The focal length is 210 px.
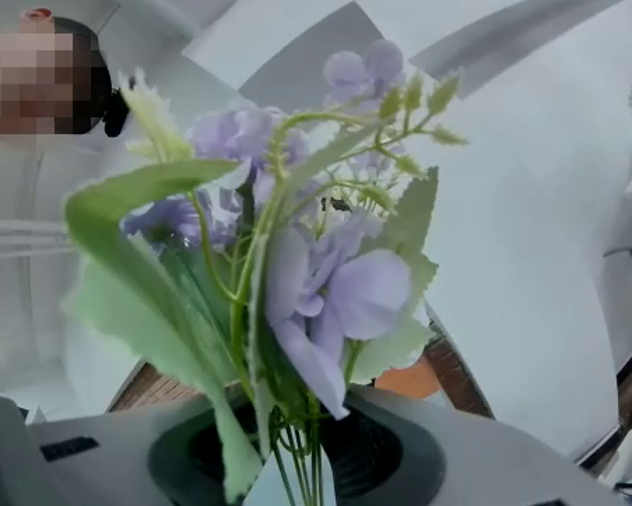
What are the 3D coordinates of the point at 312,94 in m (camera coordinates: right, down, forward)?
(-0.004, -0.435, 0.515)

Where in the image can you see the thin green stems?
(302,482)

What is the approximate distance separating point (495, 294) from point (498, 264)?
0.068 metres

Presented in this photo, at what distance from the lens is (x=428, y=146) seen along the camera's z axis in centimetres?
46.8

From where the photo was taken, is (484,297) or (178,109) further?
(178,109)

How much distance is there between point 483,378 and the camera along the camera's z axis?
399mm

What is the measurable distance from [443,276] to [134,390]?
227.2cm

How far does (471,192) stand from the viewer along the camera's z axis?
434 mm

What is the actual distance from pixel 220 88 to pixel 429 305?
43.75 inches

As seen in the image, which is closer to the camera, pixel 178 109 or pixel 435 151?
pixel 435 151

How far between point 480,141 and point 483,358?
20.63 inches

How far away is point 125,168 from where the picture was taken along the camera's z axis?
1.000 m

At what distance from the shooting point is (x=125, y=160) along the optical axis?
100.9 cm

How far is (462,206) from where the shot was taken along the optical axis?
1.451ft

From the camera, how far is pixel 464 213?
1.442 ft

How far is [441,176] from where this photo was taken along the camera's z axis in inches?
18.04

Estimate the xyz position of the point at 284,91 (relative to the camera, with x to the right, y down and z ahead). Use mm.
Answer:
(-76, -431, 492)
